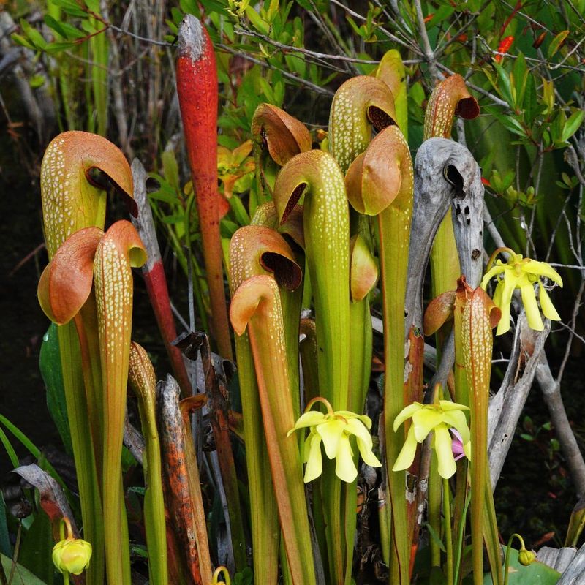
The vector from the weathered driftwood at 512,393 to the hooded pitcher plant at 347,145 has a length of 23.9 cm.
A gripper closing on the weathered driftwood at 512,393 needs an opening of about 2.1 cm.
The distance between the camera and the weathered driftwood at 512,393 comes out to 78.7 cm.
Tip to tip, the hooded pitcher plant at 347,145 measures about 31.0 cm.
